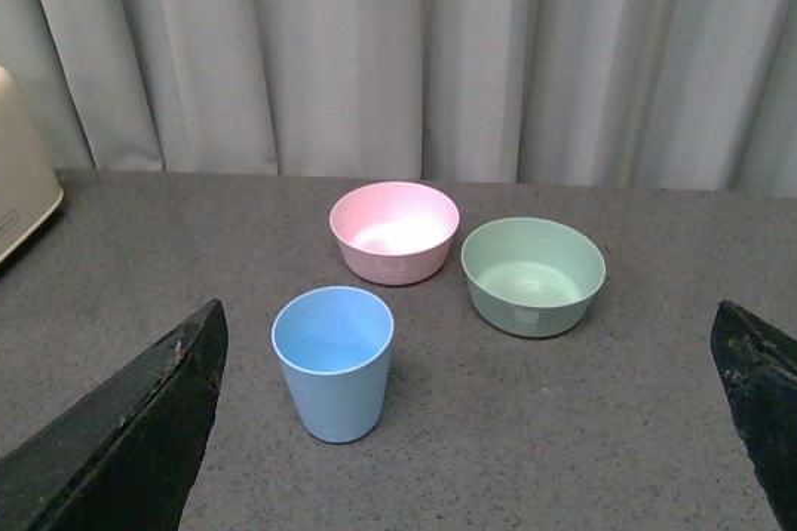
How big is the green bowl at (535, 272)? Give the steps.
Actual size: about 11.5 cm
Edges: (468, 277), (604, 277)
Size in the image = 604 - 468 = 136 px
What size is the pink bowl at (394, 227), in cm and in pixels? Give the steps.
Actual size: about 11.2 cm
Edges: (334, 232), (453, 232)
Size in the image = 453 - 334 = 119 px
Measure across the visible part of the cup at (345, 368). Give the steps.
Actual size: about 10.0 cm
Edges: (317, 290), (369, 431)
Size in the image = sqrt((369 - 317)^2 + (431 - 290)^2) = 150 px
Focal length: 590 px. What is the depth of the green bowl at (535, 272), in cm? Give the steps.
Distance = focal length * actual size / size in the image = 590 * 11.5 / 136 = 49.9 cm
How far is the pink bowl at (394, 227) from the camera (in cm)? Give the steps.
Distance = focal length * actual size / size in the image = 590 * 11.2 / 119 = 55.5 cm
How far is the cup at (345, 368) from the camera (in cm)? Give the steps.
Distance = focal length * actual size / size in the image = 590 * 10.0 / 150 = 39.3 cm
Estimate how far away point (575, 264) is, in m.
0.524
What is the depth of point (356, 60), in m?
0.626
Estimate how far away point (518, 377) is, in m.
0.445
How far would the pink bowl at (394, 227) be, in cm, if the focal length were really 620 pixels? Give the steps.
Distance = focal length * actual size / size in the image = 620 * 11.2 / 119 = 58.4 cm
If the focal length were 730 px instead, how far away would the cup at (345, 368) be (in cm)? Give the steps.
Distance = focal length * actual size / size in the image = 730 * 10.0 / 150 = 48.7 cm
